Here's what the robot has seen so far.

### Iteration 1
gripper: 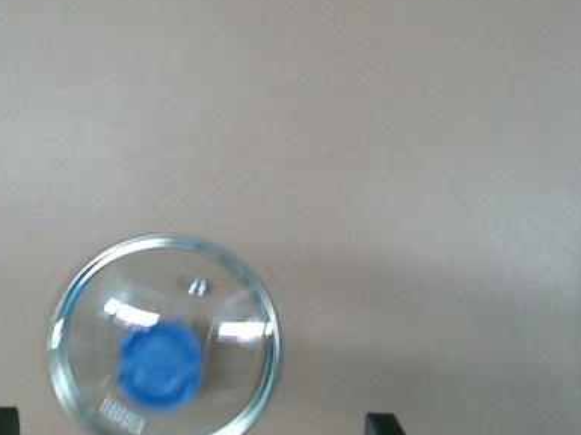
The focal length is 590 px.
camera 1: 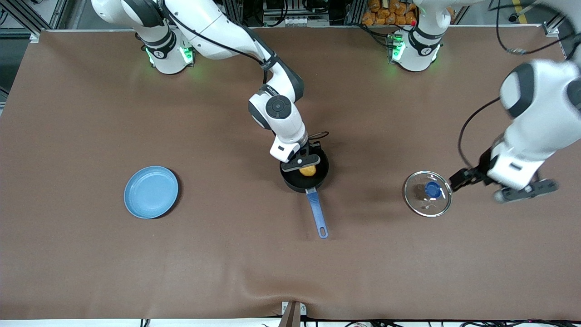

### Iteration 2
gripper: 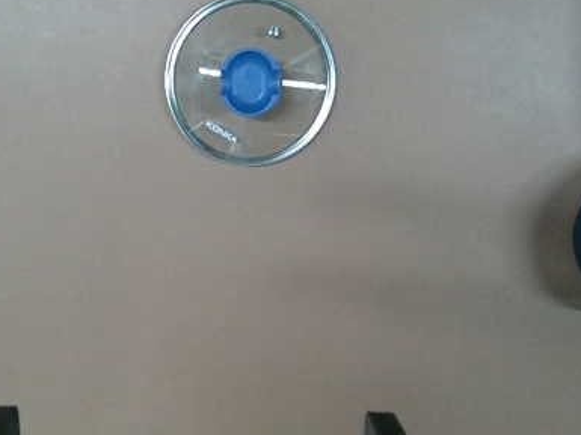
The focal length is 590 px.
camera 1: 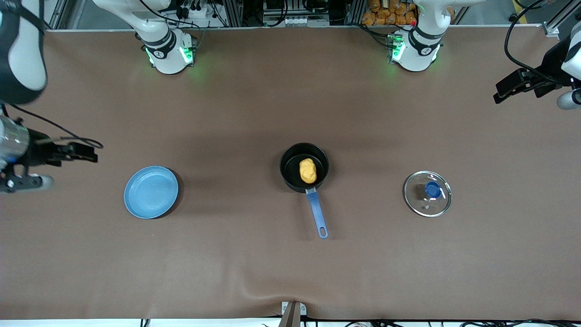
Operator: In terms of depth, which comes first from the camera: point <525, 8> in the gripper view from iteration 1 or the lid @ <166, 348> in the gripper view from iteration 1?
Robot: Measured from the camera, the closer of point <525, 8> in the gripper view from iteration 1 and the lid @ <166, 348> in the gripper view from iteration 1 is the lid @ <166, 348> in the gripper view from iteration 1.
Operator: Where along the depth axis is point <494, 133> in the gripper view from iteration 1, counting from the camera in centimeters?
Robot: From the lens, point <494, 133> in the gripper view from iteration 1 is about 47.0 centimetres away.
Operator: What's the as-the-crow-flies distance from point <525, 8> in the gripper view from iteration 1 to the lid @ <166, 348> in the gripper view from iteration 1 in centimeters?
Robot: Measured point to point, point <525, 8> in the gripper view from iteration 1 and the lid @ <166, 348> in the gripper view from iteration 1 are 37.4 centimetres apart.
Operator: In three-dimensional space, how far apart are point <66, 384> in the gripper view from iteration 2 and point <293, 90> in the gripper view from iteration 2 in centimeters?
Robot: A straight line from point <66, 384> in the gripper view from iteration 2 to point <293, 90> in the gripper view from iteration 2 would be 41.9 centimetres long.
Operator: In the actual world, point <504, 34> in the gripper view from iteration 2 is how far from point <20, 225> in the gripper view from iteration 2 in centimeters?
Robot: In the real scene, point <504, 34> in the gripper view from iteration 2 and point <20, 225> in the gripper view from iteration 2 are separated by 54.1 centimetres, point to point.
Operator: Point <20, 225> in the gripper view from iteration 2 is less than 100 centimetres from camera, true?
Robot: yes
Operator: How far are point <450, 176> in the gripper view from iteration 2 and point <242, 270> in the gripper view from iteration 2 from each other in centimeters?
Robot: Point <450, 176> in the gripper view from iteration 2 and point <242, 270> in the gripper view from iteration 2 sit about 24.2 centimetres from each other.
